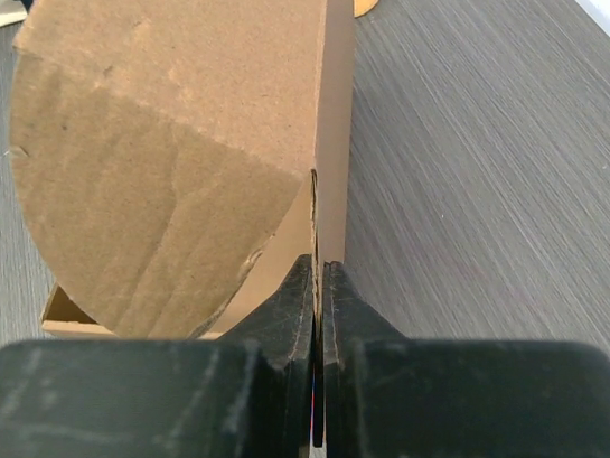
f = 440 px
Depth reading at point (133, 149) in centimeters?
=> approximately 8.5 cm
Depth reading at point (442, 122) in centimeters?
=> approximately 39.7 cm
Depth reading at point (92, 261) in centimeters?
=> approximately 9.8 cm
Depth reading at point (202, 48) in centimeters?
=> approximately 9.0 cm
